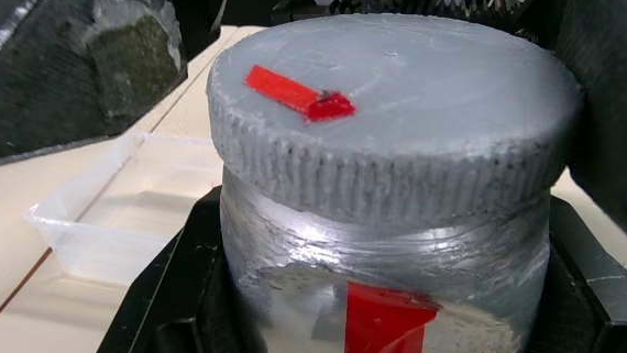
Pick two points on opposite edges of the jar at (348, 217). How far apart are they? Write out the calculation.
Real size ≈ 4.6 cm
Edge pixels: (222, 217), (547, 217)
Apparent size = 547 − 222 = 325 px
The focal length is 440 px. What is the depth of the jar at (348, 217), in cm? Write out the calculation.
Distance = focal length × real size ÷ apparent size = 440 × 4.6 ÷ 325 = 6.2 cm
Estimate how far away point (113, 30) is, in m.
0.064
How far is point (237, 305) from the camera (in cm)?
6.8
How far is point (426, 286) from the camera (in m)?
0.055
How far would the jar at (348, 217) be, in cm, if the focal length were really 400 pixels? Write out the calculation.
Distance = focal length × real size ÷ apparent size = 400 × 4.6 ÷ 325 = 5.7 cm
